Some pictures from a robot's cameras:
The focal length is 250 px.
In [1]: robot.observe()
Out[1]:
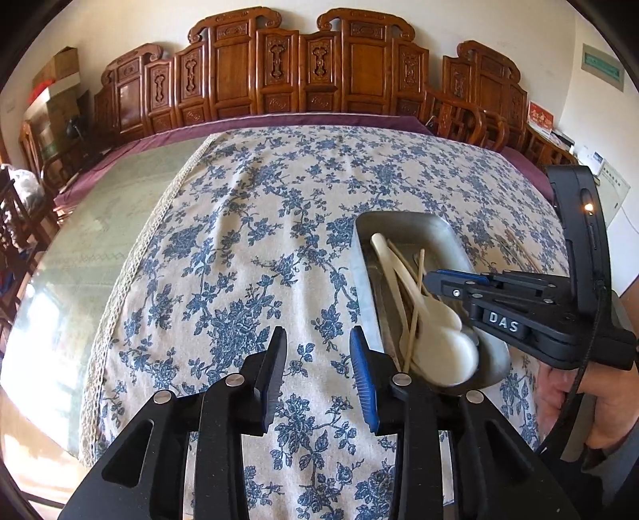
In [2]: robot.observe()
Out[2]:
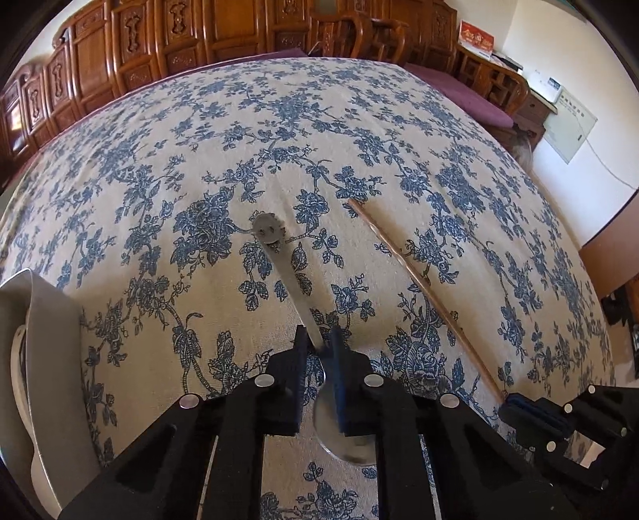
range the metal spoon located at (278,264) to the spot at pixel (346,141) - 0.15 metres
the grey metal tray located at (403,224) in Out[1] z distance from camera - 0.28 metres
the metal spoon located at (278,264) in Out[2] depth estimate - 0.15 metres
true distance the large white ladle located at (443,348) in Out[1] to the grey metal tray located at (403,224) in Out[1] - 0.16 metres
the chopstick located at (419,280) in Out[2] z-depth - 0.15 metres
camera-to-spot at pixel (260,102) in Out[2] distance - 0.25 metres
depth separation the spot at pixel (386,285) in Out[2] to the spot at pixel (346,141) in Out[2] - 0.07 metres
